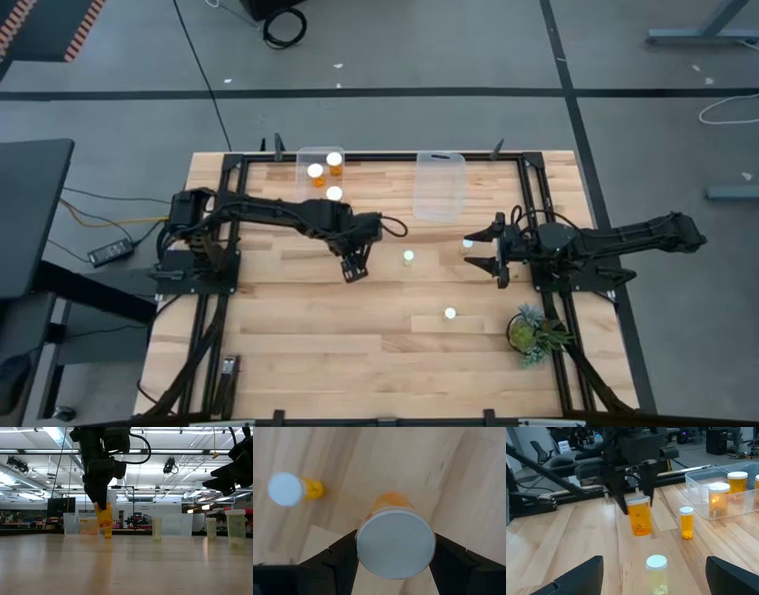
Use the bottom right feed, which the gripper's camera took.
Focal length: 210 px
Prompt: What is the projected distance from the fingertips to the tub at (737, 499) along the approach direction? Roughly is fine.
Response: 35 centimetres.

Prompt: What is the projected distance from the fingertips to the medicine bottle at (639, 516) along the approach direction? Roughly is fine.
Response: 26 centimetres.

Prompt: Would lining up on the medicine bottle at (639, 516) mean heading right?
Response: No.

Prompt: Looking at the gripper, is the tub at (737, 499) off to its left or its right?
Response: Right.

